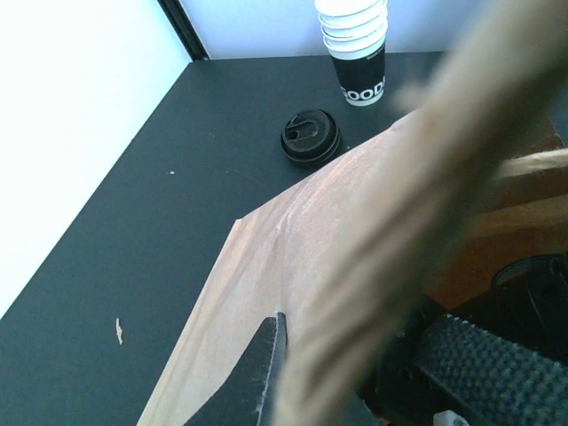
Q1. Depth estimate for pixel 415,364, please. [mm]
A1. 127 millimeters.

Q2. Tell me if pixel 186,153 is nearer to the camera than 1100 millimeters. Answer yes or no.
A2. Yes.

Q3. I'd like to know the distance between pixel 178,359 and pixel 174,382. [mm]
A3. 27 millimeters.

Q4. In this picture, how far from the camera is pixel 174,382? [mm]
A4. 393 millimeters.

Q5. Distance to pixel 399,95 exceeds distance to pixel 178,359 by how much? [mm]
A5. 126 millimeters.

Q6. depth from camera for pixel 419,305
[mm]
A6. 149 millimeters.

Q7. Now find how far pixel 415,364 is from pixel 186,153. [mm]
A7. 569 millimeters.

